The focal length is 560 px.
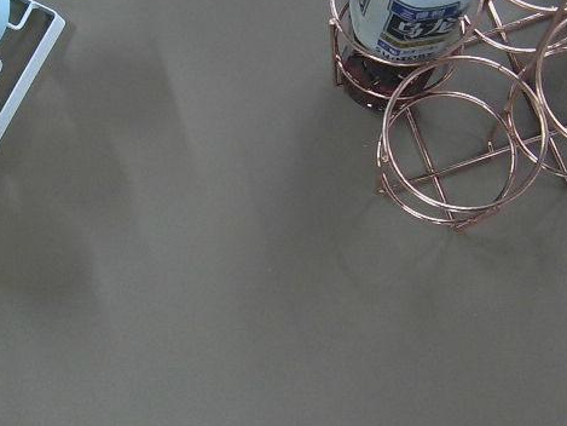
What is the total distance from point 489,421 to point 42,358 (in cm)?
33.0

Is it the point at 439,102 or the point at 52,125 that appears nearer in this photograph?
the point at 439,102

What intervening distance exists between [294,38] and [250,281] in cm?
19.4

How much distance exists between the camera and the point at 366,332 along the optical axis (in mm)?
408

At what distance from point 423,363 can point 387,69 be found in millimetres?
206

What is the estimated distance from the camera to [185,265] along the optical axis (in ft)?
1.41

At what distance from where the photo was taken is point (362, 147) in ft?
1.40

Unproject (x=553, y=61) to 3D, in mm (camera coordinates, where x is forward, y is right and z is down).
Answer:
(417, 202, -114)

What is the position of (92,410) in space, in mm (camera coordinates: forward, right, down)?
(424, -143, 148)

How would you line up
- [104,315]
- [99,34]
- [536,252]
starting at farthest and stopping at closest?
[99,34], [104,315], [536,252]

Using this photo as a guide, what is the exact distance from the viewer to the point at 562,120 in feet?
1.35

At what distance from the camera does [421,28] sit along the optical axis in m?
0.27

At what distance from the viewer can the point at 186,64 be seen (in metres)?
0.45

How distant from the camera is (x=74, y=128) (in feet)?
1.49

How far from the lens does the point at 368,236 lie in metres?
0.42

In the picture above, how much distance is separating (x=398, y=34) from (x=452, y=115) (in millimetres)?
154

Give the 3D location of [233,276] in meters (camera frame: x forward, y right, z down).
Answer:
(0.424, -0.037, 0.048)

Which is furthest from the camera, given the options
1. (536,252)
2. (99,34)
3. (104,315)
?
(99,34)

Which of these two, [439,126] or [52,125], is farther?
[52,125]

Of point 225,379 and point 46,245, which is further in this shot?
point 46,245

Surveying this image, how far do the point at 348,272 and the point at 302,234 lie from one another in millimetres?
44

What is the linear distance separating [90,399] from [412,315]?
248 millimetres

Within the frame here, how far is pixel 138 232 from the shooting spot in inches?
17.23
